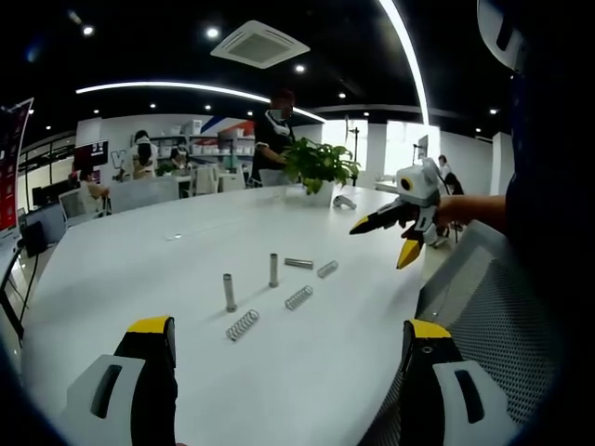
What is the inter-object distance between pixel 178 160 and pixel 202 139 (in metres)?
1.195

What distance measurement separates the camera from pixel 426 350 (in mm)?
61

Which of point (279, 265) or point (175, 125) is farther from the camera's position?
point (175, 125)

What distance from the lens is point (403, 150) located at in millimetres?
4306

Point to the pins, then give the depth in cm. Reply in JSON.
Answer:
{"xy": [273, 269], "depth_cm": 30.7}

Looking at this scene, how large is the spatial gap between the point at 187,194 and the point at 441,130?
5780 mm

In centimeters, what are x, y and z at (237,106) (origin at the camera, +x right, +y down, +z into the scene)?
(-156.8, -344.0, 453.8)

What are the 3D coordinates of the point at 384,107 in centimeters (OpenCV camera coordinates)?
(234.9, -318.1, 398.0)

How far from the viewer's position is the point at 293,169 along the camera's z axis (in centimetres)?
90.6

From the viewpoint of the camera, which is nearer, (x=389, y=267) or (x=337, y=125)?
(x=389, y=267)

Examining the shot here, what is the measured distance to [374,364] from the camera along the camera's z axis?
17.1 cm

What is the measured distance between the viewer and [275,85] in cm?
361.8

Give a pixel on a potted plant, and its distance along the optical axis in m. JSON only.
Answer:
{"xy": [315, 166], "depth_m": 0.847}

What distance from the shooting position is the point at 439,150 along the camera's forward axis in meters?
3.636

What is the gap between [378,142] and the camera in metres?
4.744

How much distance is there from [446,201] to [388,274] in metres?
0.189

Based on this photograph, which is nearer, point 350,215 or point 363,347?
point 363,347

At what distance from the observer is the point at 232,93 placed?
3.419 m

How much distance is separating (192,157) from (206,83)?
1886mm
